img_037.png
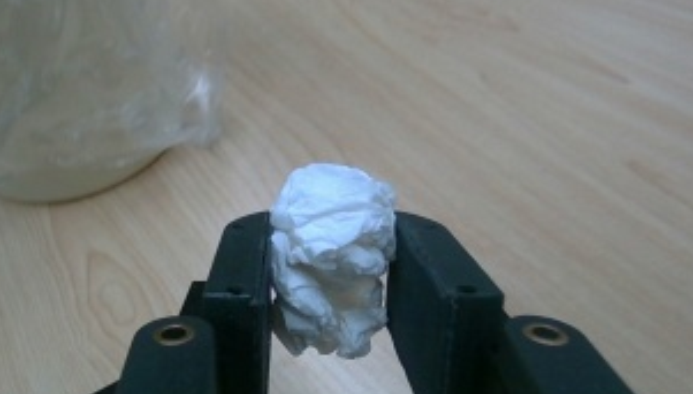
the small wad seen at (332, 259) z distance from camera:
9.0 cm
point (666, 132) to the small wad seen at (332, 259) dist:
23.7 cm
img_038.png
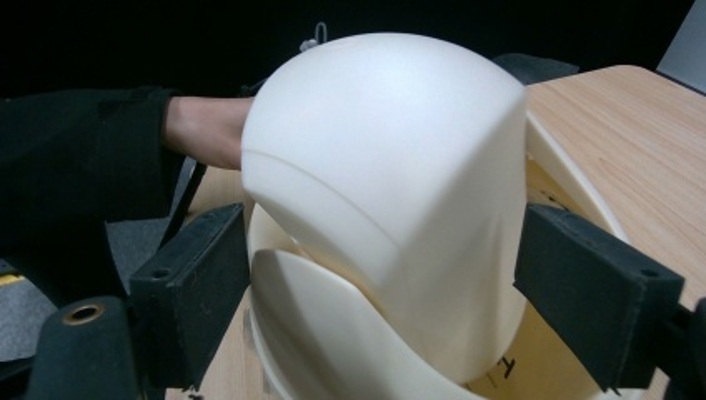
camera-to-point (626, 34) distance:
123.1 cm
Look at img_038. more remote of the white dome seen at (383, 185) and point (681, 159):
point (681, 159)
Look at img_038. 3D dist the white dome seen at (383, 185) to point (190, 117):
20.5 cm
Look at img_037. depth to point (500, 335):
7.4 cm
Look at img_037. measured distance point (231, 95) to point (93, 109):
10.0 cm
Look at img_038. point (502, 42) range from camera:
159.9 cm
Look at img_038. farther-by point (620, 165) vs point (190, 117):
10.3 cm
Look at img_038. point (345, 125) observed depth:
9.7 cm
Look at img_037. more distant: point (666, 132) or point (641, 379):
point (666, 132)
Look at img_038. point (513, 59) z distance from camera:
164.5 cm
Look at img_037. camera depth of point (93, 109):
20.9 cm
